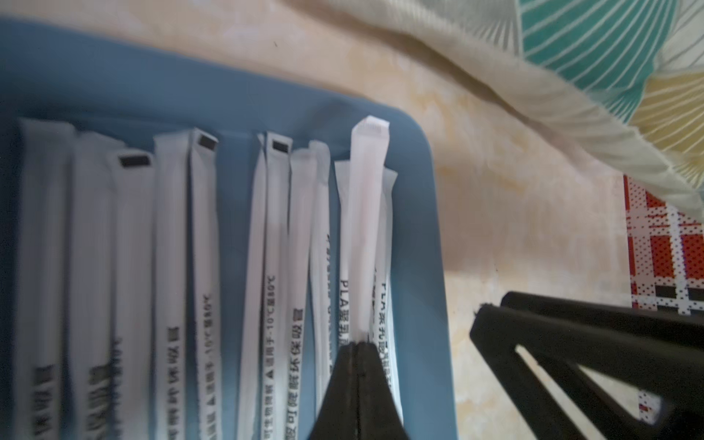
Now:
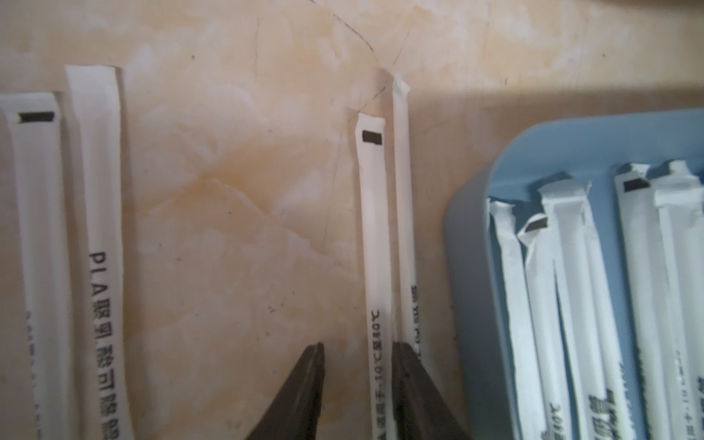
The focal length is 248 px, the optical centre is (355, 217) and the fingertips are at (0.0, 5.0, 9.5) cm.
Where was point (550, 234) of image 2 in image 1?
[154, 175]
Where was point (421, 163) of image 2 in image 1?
out of view
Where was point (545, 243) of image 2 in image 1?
[144, 182]
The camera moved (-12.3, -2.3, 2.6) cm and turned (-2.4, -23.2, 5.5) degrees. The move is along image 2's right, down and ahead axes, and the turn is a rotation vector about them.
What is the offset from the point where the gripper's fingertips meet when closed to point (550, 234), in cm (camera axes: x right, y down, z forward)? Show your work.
Match in image 1: (154, 175)
Lens distortion: small
With the camera's turn undone = (154, 175) rotated by (2.4, 23.2, -5.5) degrees = (281, 185)
Parallax in x = 281 - 550 = -269 px
Pixels from centre = 281 - 355 = -74 px
Depth = (focal length * move right - pixels from centre * move ahead) / parallax = (248 * (-12.3) - (-74) * 2.6) / (-269) = (-3050.4 - (-192.4)) / (-269) = -2858 / (-269) = 10.6 cm
Right of the camera = (x - centre x) * depth / focal length = (550 - 355) * 10.6 / 248 = 8.3 cm
Down from the camera = (y - centre y) * depth / focal length = (234 - 217) * 10.6 / 248 = 0.7 cm
Offset = (right, down, depth) - fingertips = (8.3, 0.7, 10.6) - (0.0, 5.0, 9.5) = (8.3, -4.3, 1.1) cm
Is that point where the fingertips would close? no
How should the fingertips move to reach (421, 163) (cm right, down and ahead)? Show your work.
Match in image 1: out of view, so can't triangulate
Depth by eye: about 11.0 cm
Right of the camera: about 2.9 cm
Down from the camera: about -2.2 cm
Offset = (right, down, depth) - fingertips = (2.9, -2.2, 11.0) - (0.0, 5.0, 9.5) = (2.9, -7.2, 1.5) cm
Is that point where the fingertips would close? no
